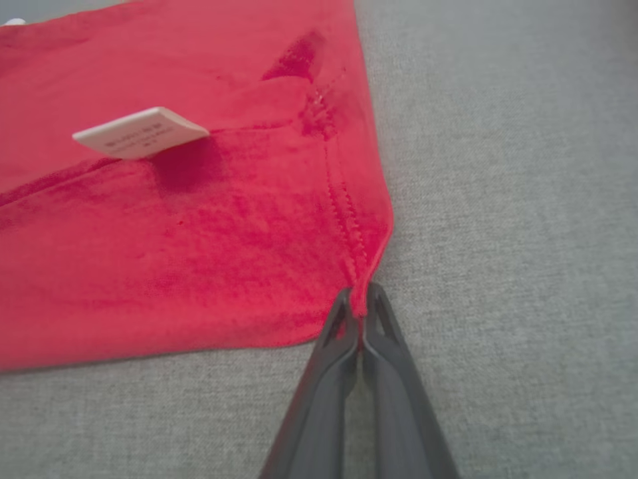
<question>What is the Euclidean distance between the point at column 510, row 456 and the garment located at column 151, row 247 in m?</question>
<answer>Close to 0.131 m.</answer>
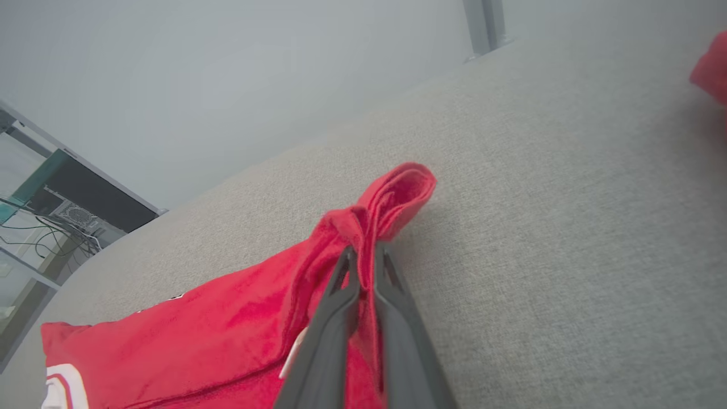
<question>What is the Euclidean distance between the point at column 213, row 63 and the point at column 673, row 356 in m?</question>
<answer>Close to 0.753 m.</answer>
